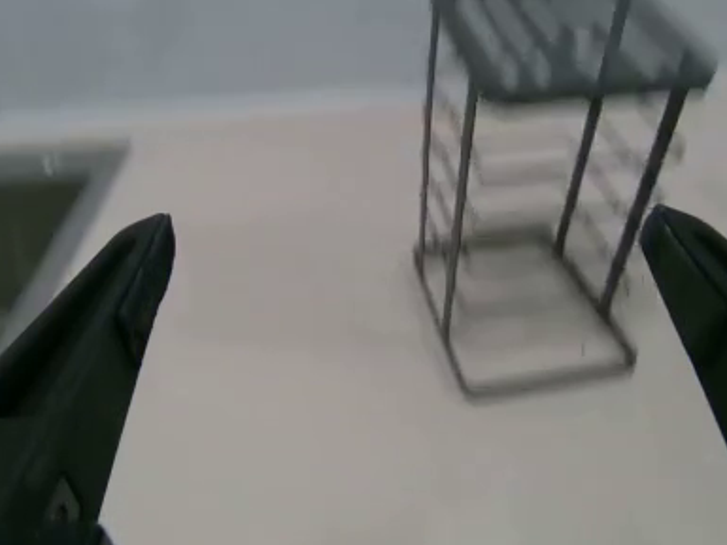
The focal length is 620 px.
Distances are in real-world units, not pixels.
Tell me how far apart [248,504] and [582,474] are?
182mm

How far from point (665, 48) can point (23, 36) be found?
2.166 ft

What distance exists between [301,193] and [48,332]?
1.692ft

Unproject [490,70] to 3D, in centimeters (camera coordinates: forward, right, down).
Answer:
(28.5, 5.9, -9.5)

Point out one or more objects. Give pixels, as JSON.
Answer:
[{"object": "rack", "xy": [550, 166]}]

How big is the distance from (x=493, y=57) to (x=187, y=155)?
45.9 cm

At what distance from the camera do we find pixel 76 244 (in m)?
0.535

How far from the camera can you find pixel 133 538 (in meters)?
0.315

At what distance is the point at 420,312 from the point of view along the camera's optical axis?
44.9 cm

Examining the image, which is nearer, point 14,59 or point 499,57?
point 499,57

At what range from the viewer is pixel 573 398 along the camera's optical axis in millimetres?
380

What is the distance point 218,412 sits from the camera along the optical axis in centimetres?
38.0

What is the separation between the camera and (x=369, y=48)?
0.723m

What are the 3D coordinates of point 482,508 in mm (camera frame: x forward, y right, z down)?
(322, 62, 123)

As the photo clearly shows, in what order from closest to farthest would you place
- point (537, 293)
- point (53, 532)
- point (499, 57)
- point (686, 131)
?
point (53, 532) → point (499, 57) → point (537, 293) → point (686, 131)

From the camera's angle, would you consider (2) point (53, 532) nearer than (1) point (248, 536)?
Yes

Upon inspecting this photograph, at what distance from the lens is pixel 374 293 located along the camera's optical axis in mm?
469

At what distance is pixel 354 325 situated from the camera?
440 millimetres
